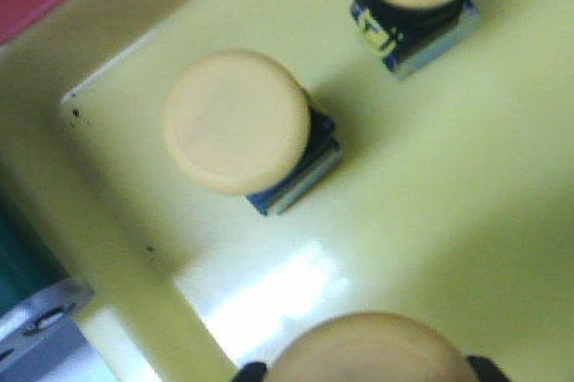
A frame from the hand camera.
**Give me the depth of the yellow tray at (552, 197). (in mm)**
230

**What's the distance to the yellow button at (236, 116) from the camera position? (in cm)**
15.8

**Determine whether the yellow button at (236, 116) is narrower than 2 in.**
Yep

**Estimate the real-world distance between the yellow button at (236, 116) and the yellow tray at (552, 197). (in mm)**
126

